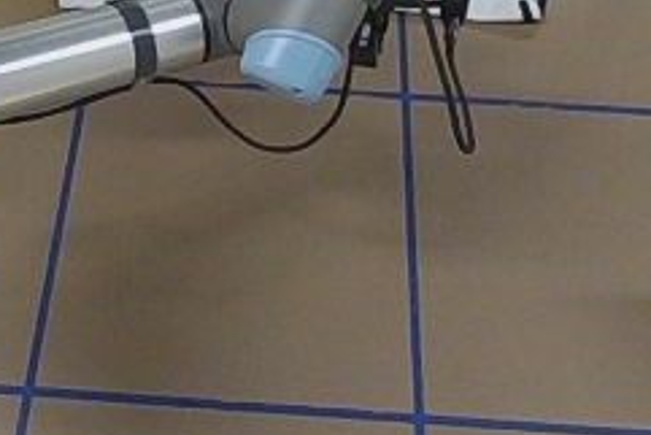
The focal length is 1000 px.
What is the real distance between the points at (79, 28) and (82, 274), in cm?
35.4
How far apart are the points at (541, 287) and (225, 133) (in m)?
0.397
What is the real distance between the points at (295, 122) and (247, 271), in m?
0.211
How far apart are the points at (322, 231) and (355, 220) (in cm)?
4.1
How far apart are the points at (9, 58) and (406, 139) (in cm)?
55.6
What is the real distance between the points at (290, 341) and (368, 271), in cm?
12.0
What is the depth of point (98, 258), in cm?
111.0
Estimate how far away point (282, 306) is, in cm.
107.6
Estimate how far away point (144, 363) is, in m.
1.038
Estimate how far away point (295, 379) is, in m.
1.029
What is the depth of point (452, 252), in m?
1.115
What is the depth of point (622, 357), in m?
1.040
